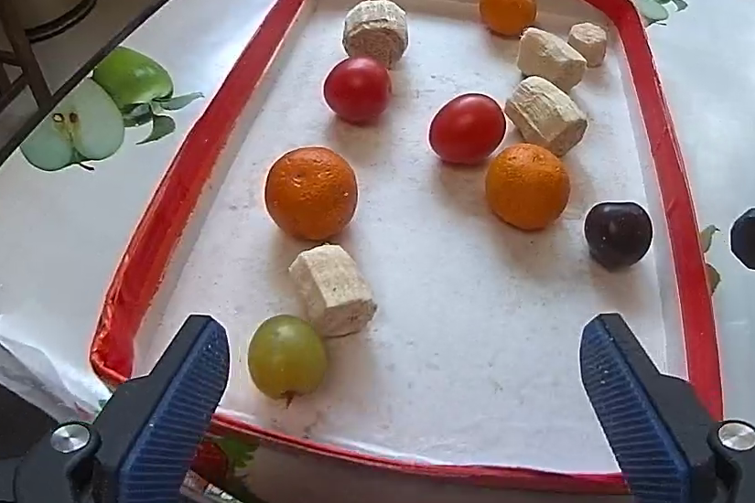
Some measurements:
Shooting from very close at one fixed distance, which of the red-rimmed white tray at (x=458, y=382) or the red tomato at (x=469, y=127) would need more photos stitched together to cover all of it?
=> The red-rimmed white tray.
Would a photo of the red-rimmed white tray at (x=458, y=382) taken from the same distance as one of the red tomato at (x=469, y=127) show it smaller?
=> No.
